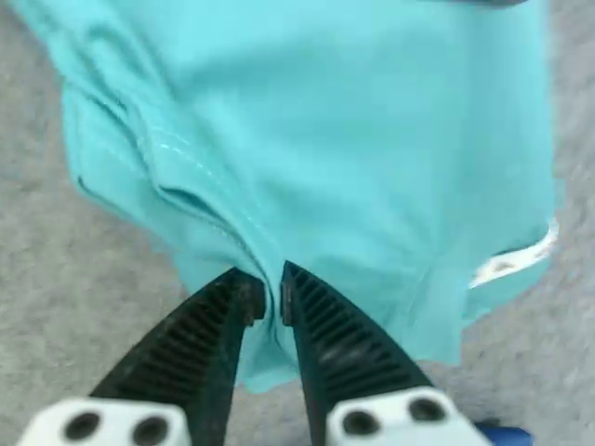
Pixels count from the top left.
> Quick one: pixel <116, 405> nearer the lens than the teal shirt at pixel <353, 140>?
yes
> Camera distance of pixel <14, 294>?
17.0 centimetres
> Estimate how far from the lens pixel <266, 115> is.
14.5 centimetres
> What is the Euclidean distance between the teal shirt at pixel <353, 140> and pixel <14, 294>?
14.6 centimetres
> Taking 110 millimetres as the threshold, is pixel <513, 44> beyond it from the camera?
yes
